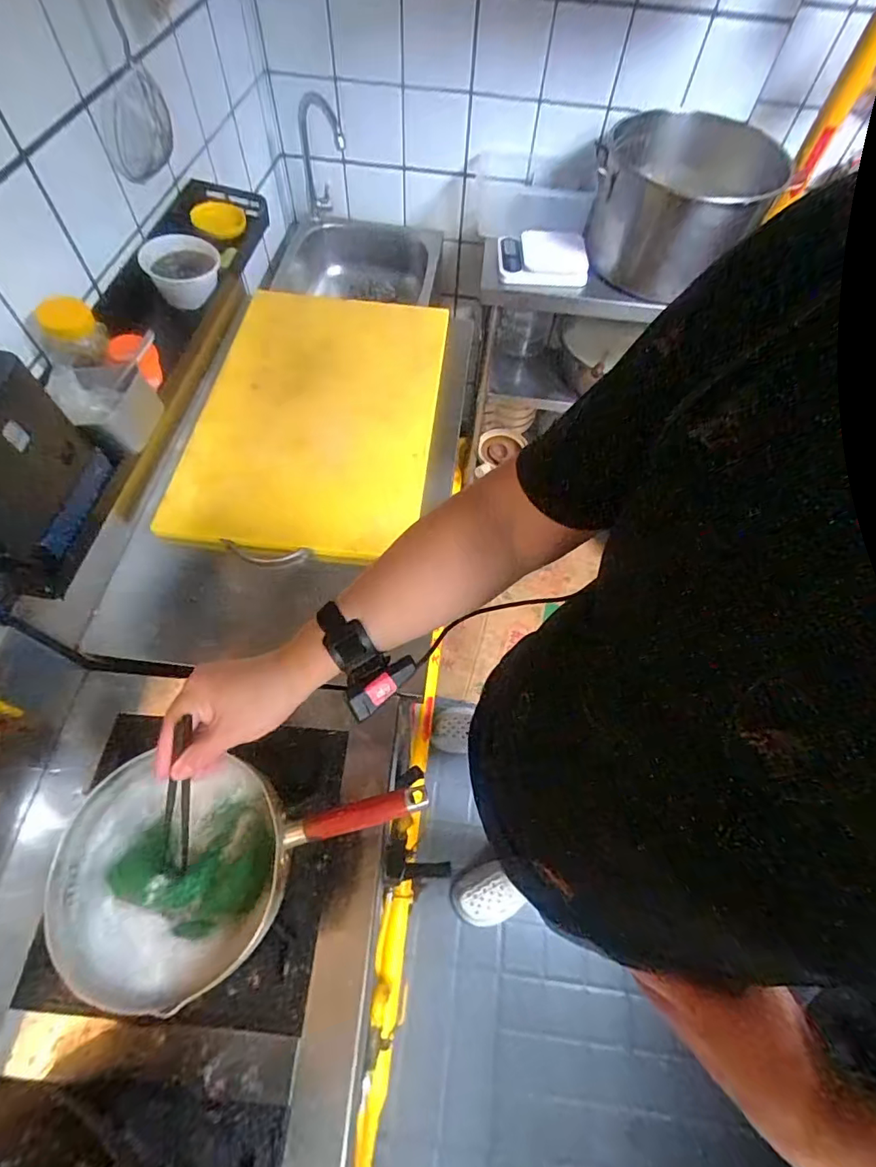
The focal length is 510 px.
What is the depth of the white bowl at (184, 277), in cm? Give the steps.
Edge pixels: (137, 262), (221, 262)
True span ≈ 13.2 cm
Span in the image = 221 - 137 = 84 px
Distance = focal length × true span / span in the image = 510 × 13.2 / 84 = 80.1 cm
